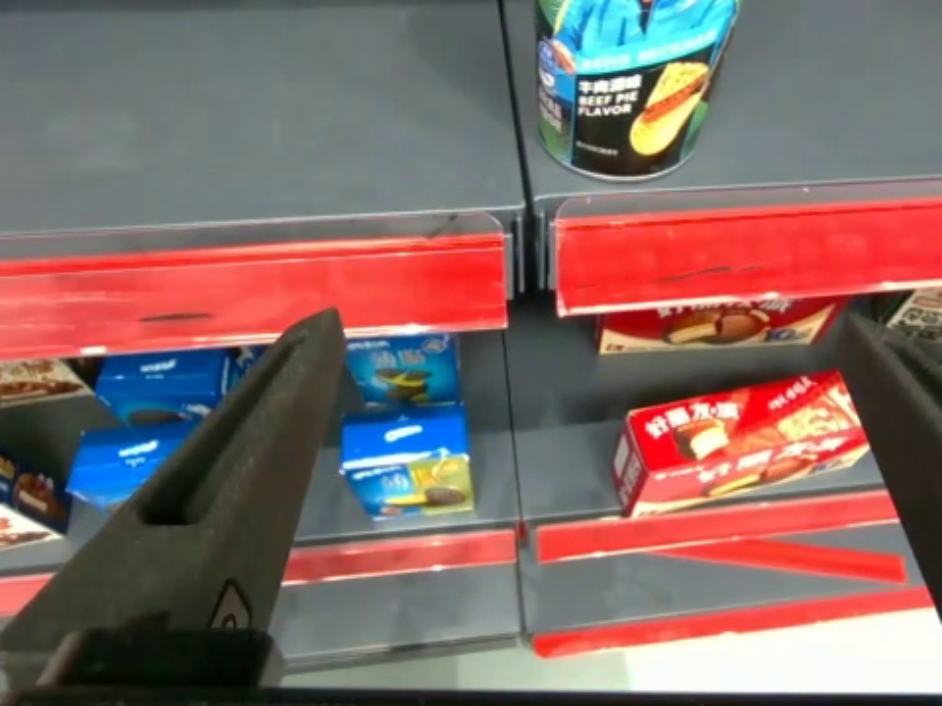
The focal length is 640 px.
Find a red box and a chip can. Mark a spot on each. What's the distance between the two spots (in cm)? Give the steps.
Red box: pixel (719, 444), depth ≈ 52.1 cm
Chip can: pixel (627, 50), depth ≈ 20.6 cm
Difference in the image plane ≈ 20.7 cm
Depth difference = 52.1 - 20.6 = 31.5 cm
Total distance = sqrt(difference in the image plane^2 + depth difference^2) = sqrt(20.7^2 + 31.5^2) = 37.7 cm
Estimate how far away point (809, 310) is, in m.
0.656
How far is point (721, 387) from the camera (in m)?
0.666
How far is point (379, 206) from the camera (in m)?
0.241
